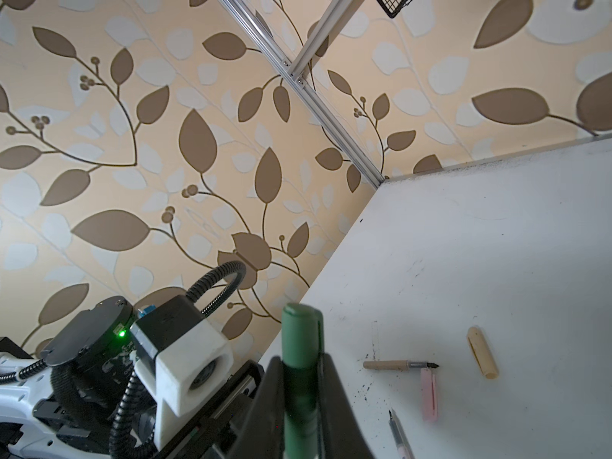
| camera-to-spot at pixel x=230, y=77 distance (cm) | 70.7 |
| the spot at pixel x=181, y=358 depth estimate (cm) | 12.6 |
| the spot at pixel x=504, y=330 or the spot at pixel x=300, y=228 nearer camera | spot at pixel x=504, y=330 |
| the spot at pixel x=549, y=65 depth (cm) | 39.0 |
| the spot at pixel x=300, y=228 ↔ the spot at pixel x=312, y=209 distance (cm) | 7.0 |
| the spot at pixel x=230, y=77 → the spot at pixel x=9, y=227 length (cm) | 60.7 |
